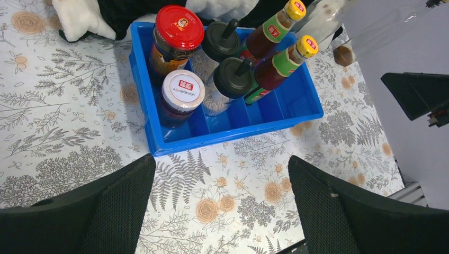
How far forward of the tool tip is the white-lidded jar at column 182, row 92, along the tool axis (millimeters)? ~164 mm
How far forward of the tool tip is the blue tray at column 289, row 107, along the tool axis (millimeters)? ~303 mm
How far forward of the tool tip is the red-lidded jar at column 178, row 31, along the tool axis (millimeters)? ~207 mm
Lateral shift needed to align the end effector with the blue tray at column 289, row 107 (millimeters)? right: 152 mm
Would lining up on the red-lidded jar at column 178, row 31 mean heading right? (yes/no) no
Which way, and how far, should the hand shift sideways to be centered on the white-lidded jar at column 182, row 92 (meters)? left: 0.058 m
